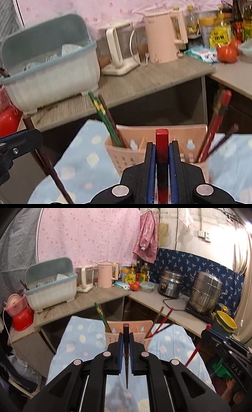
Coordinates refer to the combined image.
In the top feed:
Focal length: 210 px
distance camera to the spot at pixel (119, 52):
36.0 in
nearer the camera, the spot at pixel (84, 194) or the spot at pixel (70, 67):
The spot at pixel (84, 194)
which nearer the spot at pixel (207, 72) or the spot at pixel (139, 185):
The spot at pixel (139, 185)
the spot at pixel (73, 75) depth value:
30.5 in
